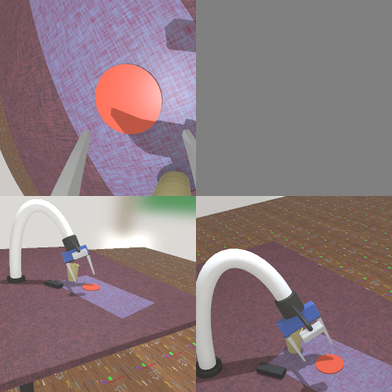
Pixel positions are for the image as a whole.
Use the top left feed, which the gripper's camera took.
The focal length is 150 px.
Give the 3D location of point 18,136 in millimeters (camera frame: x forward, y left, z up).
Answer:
(402, 253, -116)

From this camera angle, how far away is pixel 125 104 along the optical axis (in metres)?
0.181

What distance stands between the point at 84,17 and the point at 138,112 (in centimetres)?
15.7

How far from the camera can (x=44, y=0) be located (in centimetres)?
24.0

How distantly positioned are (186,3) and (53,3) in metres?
0.222

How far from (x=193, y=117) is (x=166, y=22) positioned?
0.378 ft

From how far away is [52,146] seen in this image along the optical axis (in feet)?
0.983

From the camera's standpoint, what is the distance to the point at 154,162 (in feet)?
0.588

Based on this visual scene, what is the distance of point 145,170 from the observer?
189 millimetres

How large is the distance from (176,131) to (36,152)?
13.51 inches

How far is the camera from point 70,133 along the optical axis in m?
0.257

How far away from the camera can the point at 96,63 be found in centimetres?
19.8

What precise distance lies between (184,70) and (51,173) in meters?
0.377

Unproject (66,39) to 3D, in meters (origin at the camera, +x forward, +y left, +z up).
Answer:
(0.221, 0.053, 0.093)

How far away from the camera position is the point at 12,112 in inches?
15.39

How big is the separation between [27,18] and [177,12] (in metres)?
0.310

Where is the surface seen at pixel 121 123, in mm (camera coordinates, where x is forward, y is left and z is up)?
(190, -31, -33)

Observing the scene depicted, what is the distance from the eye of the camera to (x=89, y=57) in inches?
7.97
